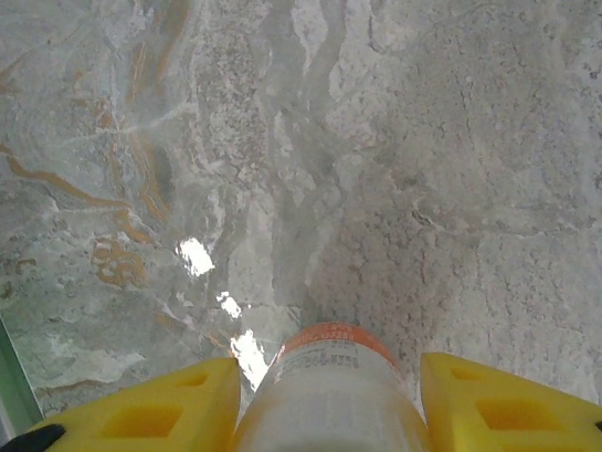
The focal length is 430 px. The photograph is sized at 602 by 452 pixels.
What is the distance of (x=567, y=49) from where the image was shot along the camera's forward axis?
0.14m

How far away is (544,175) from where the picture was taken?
0.446 feet

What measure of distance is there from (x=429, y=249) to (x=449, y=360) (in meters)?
0.06

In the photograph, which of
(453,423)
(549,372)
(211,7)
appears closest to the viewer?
(453,423)

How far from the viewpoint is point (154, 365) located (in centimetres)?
15.7

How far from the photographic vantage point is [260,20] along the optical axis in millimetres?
155

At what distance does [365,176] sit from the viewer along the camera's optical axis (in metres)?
0.15

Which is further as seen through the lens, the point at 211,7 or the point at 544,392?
the point at 211,7

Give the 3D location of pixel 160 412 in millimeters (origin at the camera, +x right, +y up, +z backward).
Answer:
(-23, -31, -73)

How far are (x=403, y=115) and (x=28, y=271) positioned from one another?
5.99 inches

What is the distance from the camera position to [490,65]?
14.0 centimetres

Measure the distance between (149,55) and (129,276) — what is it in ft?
0.27

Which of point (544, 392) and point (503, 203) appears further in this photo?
point (503, 203)

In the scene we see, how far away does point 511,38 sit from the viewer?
13.9cm

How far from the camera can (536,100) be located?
0.14m

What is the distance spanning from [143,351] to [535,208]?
14.4cm

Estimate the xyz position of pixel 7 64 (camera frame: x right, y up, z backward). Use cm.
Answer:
(-11.7, 6.4, -17.4)
